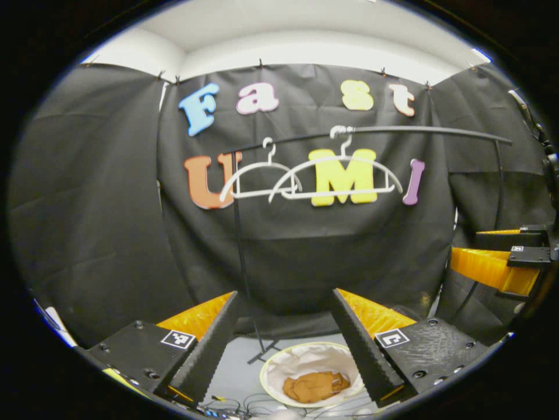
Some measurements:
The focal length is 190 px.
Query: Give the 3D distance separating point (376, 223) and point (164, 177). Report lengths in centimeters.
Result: About 113.6 centimeters
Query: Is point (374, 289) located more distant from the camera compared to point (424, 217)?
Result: Yes
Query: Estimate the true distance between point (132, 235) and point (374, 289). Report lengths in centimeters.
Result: About 134.8 centimeters
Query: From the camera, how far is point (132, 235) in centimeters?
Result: About 65.0 centimeters
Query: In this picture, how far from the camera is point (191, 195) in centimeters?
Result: About 88.5 centimeters
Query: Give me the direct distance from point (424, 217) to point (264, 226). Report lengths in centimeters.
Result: About 88.3 centimeters
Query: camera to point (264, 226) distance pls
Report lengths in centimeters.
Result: About 90.2 centimeters
